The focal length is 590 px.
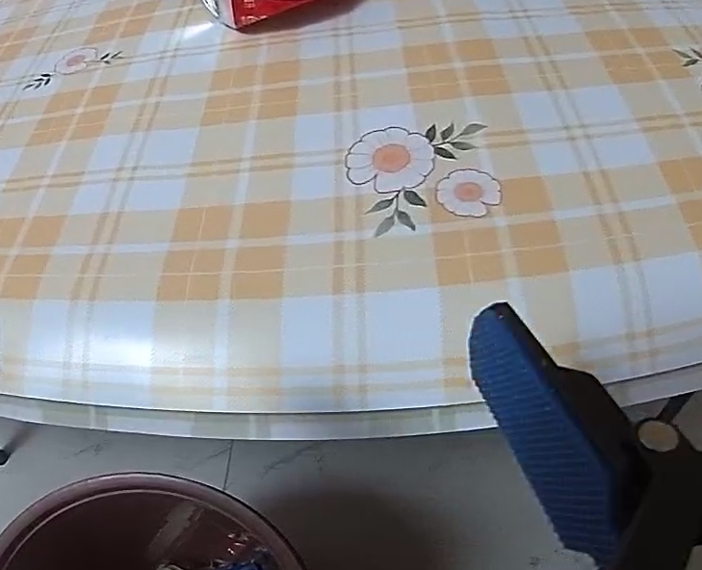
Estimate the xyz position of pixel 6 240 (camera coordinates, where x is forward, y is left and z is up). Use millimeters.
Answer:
(246, 161, 15)

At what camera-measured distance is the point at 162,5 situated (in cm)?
36.3

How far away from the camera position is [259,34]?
32.5cm

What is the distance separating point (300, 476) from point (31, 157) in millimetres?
503

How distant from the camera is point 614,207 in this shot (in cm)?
22.3

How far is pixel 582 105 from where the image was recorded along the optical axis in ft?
0.849

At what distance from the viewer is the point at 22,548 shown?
15.06 inches

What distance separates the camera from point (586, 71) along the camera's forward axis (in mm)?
272

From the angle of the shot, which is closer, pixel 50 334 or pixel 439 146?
pixel 50 334

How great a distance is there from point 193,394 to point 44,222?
0.116 m

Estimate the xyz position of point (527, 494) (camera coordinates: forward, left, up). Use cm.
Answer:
(63.2, -20.6, -24.5)

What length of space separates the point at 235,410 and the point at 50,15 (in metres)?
0.366

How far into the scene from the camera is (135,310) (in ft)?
0.719

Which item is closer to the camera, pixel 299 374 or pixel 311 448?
pixel 299 374

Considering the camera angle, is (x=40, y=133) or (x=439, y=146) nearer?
(x=439, y=146)

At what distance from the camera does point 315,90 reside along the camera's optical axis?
28.5 centimetres

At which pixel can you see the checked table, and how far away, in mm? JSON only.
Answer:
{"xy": [329, 156], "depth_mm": 257}

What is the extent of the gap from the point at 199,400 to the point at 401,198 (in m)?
0.111
